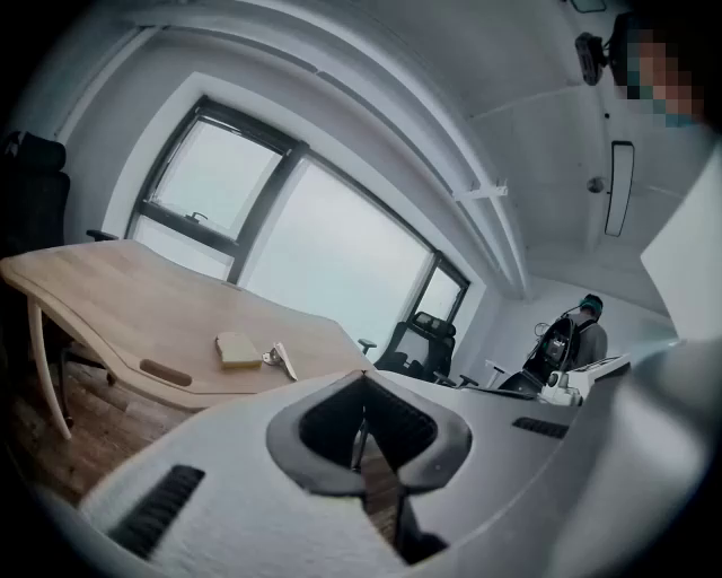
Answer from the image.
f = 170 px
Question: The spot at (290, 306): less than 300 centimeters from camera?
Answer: yes

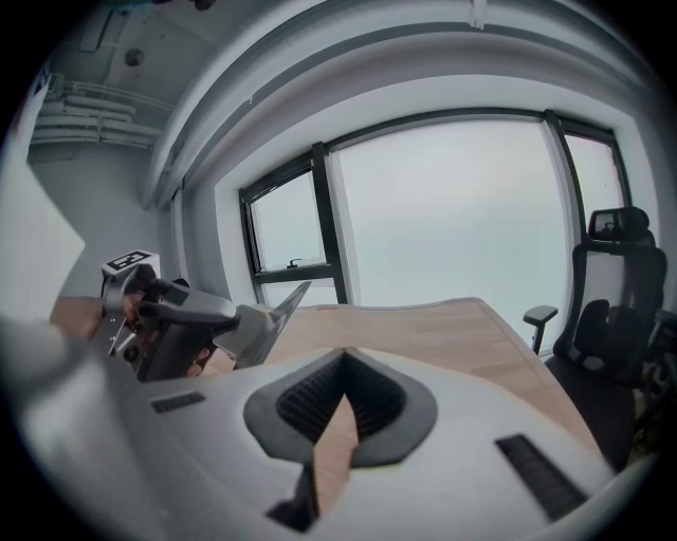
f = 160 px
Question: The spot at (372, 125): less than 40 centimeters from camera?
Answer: no

